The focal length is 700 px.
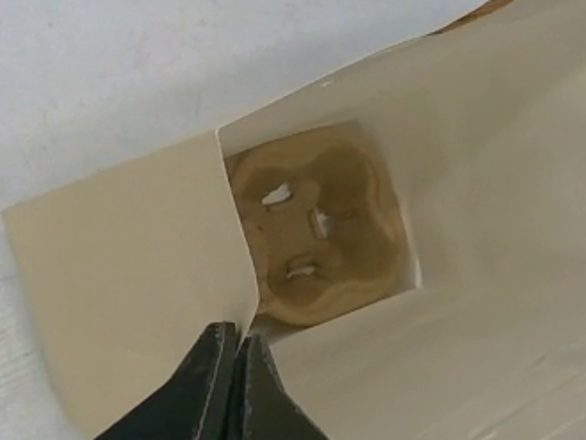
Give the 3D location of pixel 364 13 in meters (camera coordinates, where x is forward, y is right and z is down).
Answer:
(0.526, 0.052, -0.151)

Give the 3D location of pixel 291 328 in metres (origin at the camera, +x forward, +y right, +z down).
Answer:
(0.365, -0.001, 0.057)

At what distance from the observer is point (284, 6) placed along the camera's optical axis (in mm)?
500

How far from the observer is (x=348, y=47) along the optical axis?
51.1 cm

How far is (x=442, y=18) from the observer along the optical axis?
555 mm

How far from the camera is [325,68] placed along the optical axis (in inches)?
19.59

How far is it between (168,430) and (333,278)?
0.279m

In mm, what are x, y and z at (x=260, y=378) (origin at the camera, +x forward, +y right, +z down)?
(110, -5, 25)

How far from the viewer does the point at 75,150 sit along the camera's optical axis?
0.413 metres

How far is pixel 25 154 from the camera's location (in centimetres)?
40.0

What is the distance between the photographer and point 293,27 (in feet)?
1.634

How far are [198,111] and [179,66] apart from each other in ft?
0.105

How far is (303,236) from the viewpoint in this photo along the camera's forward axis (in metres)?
0.372

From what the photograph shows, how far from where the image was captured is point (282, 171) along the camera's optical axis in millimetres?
367

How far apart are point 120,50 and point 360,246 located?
203mm
